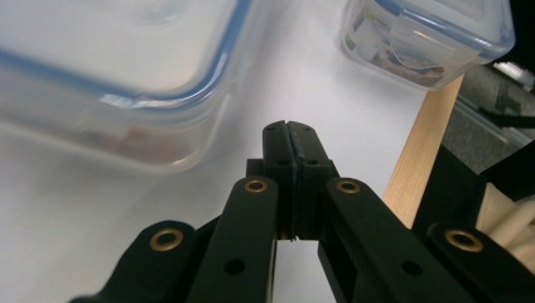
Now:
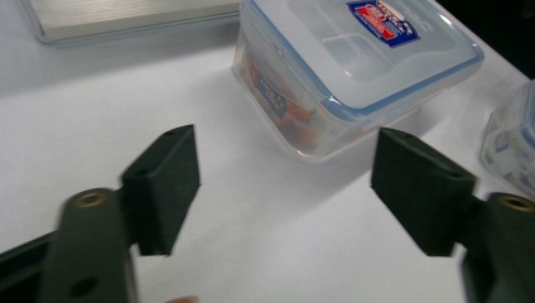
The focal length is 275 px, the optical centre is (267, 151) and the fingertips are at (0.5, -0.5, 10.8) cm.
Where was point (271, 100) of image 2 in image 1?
out of view
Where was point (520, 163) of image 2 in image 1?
[381, 37]
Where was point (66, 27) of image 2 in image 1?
out of view
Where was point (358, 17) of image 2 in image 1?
out of view
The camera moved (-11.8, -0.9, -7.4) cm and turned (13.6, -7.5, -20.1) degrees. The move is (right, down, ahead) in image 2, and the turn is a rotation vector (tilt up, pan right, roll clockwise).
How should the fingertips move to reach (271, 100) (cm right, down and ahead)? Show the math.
Same point in image 1: out of view, so can't triangulate
Estimated depth: about 19.9 cm
Right of the camera = (x - centre x) * depth / focal length = (271 - 267) * 19.9 / 275 = 0.3 cm
Down from the camera = (y - centre y) * depth / focal length = (100 - 151) * 19.9 / 275 = -3.7 cm
Offset = (right, down, depth) - fingertips = (0.3, -3.7, 19.9) - (0.5, -0.5, 10.8) = (-0.2, -3.2, 9.1) cm
Between the fingers? no
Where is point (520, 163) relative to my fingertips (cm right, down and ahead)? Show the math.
Same point in image 1: (381, 37)
Lens distortion: small
Without the rotation = (381, 37) rotated by (-13.6, 7.5, 20.1) degrees = (441, 153)
Disparity in x = 441 - 520 = -79 px
Pixels from centre = 441 - 267 = 174 px
Depth = (focal length * move right - pixels from centre * move ahead) / disparity = (275 * (-11.8) - 174 * (-7.4)) / (-79) = (-3245 - (-1287.6)) / (-79) = -1957.4 / (-79) = 24.8 cm
Right of the camera: about 23.1 cm
Down from the camera: about 1.1 cm
Offset = (right, down, depth) - fingertips = (23.1, 1.1, 24.8) - (0.5, -0.5, 10.8) = (22.6, 1.6, 14.0) cm
Between the fingers? no
